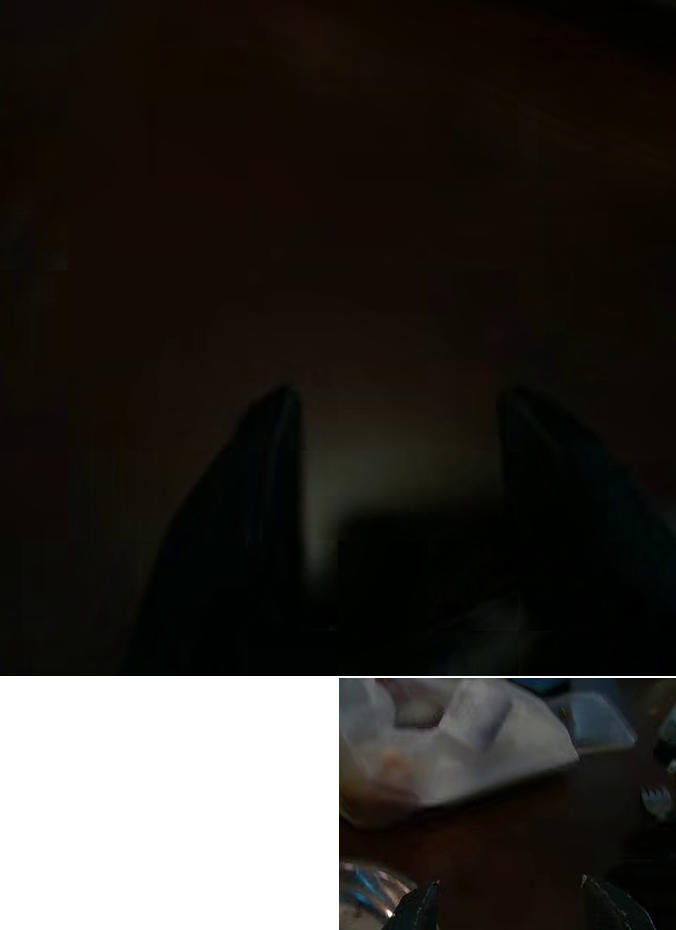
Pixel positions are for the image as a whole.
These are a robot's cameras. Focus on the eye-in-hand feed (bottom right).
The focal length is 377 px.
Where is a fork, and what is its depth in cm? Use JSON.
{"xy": [657, 801], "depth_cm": 35.0}
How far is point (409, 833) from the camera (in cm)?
38.6
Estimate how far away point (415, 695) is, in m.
0.432
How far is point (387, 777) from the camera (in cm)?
34.6
